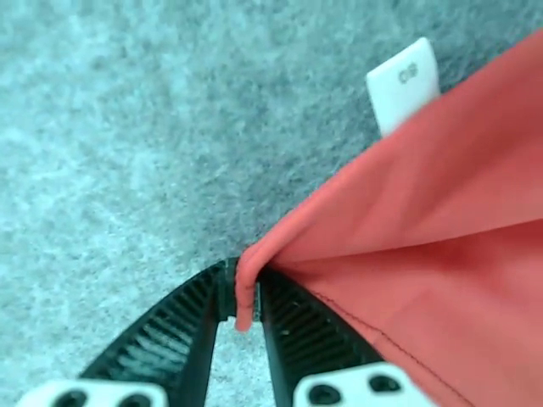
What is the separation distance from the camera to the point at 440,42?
0.09 metres

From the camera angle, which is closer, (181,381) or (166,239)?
(181,381)

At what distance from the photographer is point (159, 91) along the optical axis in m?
0.09

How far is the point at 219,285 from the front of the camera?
11.2cm

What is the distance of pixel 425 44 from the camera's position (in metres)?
0.09

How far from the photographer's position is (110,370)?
8.0 centimetres

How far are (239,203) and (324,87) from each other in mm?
39

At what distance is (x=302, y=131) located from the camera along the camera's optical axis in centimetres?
10.0

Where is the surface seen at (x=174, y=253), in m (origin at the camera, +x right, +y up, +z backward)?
(-0.029, -0.015, -0.116)

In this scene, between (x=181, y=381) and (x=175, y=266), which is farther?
(x=175, y=266)

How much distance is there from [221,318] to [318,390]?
0.150 ft

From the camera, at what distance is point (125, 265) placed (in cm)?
11.7

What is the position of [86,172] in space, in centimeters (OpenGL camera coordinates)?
(-4.9, 0.8, -10.2)

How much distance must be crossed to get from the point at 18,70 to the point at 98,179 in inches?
1.22

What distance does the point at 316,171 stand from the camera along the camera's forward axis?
10.5 cm

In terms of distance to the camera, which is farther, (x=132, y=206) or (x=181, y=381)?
(x=132, y=206)

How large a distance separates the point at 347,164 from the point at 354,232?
0.064 ft

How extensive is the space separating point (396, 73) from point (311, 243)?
0.164ft

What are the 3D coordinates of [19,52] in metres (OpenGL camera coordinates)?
(-0.057, 0.035, -0.088)

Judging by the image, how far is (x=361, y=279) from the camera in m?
0.12

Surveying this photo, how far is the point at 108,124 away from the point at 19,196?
0.112 feet
